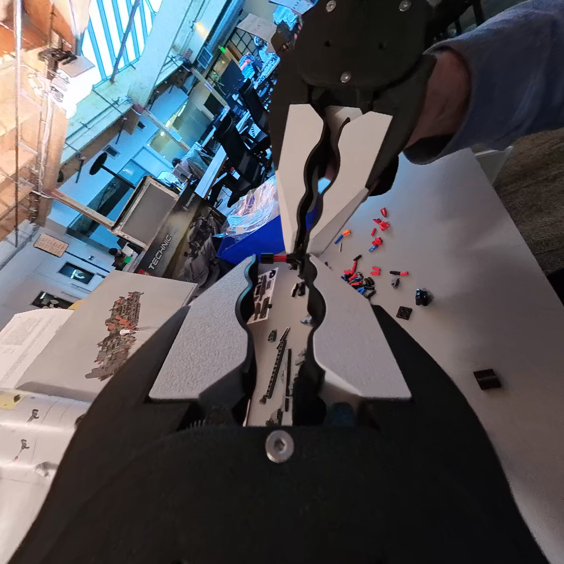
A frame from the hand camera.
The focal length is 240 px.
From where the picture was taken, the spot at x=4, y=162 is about four hundred forty-six centimetres away.
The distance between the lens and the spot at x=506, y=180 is one hundred eight centimetres.
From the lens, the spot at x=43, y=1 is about three hundred three centimetres away.
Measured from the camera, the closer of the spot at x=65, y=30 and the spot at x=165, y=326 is the spot at x=165, y=326.
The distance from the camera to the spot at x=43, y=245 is three hundred forty-seven centimetres.
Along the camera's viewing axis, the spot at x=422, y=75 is thirteen centimetres out.
